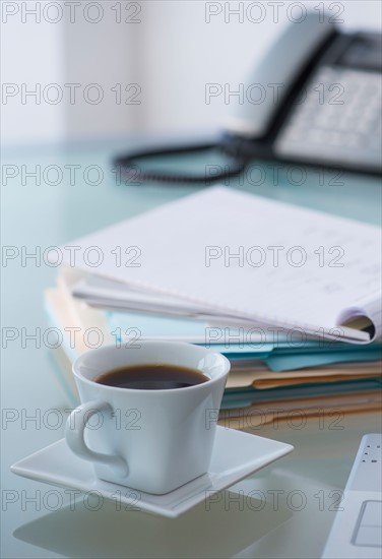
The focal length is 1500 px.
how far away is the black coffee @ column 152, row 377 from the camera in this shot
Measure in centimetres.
86.5
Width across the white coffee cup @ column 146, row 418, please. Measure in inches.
3.3
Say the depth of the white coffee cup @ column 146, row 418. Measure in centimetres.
81.2
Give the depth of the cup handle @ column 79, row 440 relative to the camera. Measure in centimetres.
81.9
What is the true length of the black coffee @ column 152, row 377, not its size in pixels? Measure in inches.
2.5
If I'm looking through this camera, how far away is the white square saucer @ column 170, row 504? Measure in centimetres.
80.7
